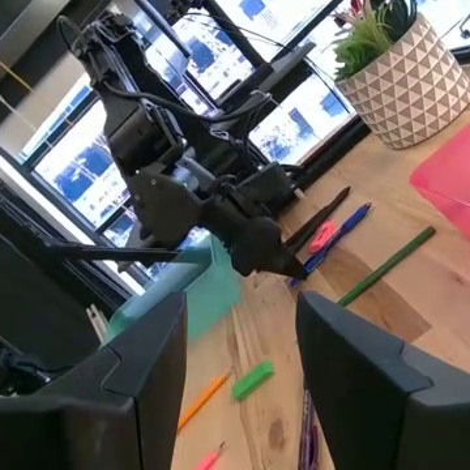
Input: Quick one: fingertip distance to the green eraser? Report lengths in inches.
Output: 13.7
